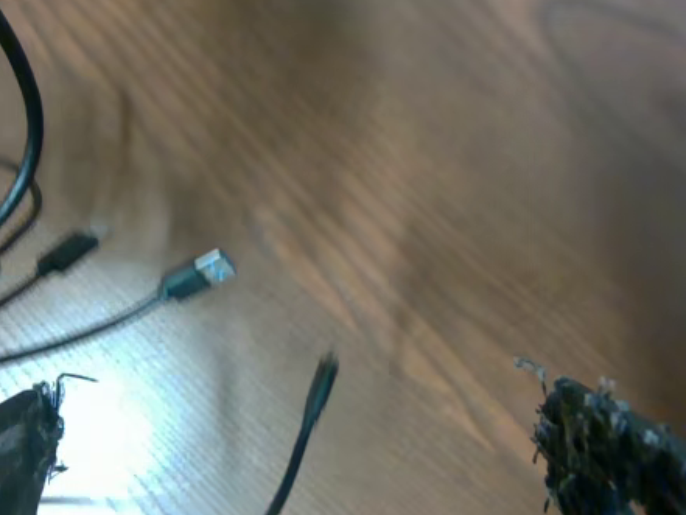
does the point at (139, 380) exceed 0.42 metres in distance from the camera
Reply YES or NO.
NO.
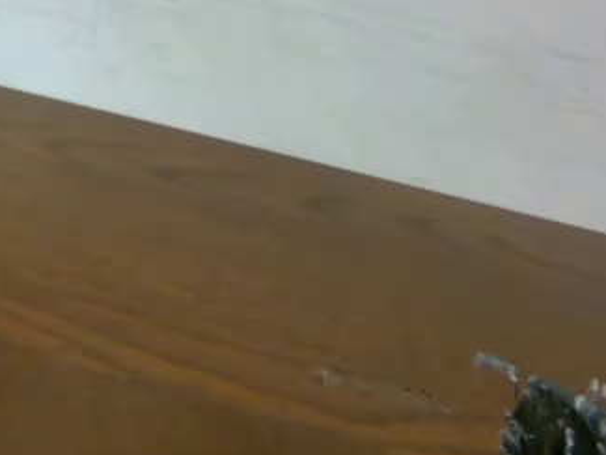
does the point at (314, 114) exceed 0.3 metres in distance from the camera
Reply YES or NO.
YES.
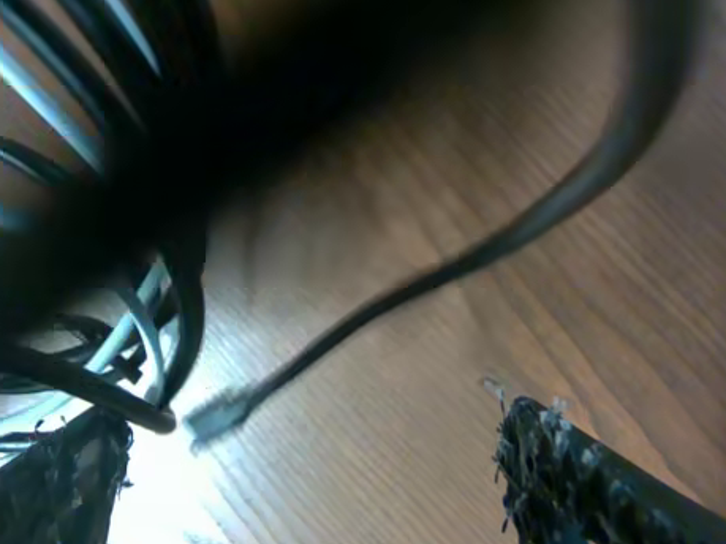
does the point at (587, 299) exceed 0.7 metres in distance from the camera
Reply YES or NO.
NO.
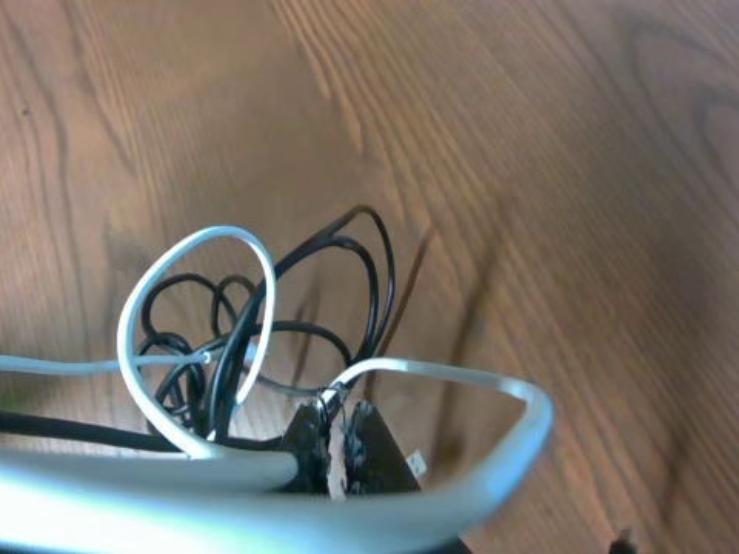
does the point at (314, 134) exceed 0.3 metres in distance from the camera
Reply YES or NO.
YES.
